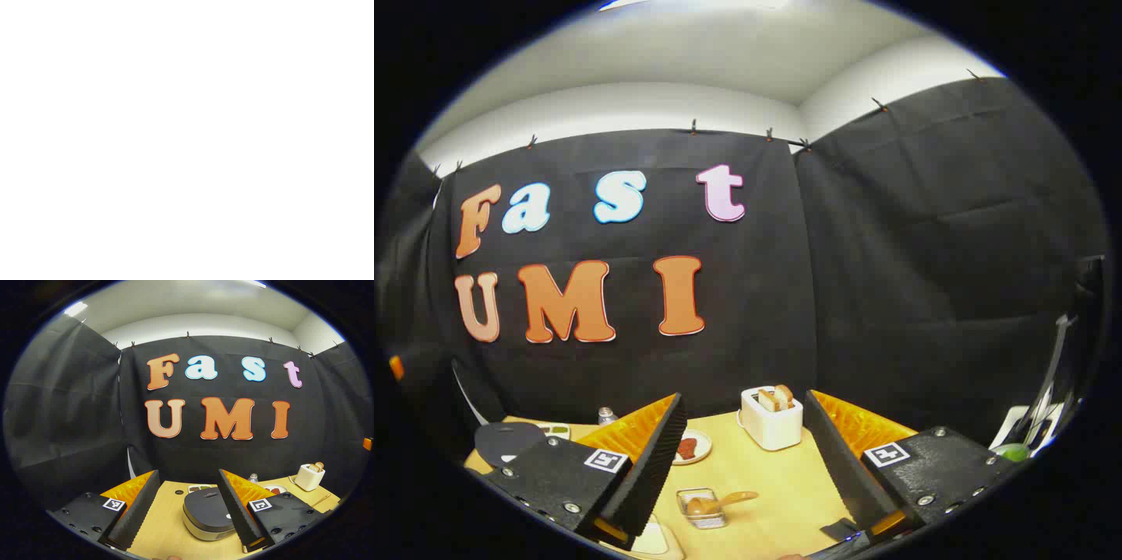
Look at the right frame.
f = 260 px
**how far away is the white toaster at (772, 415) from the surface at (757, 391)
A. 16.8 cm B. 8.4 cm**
A.

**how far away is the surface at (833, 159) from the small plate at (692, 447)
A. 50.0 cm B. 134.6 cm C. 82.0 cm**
B.

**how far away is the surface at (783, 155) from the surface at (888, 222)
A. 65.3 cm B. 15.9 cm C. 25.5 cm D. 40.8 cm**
A.

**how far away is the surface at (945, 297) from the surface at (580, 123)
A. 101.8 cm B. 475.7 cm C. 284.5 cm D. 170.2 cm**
D.

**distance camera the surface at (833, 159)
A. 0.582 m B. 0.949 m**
B.

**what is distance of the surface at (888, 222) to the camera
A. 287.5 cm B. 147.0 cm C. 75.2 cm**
C.

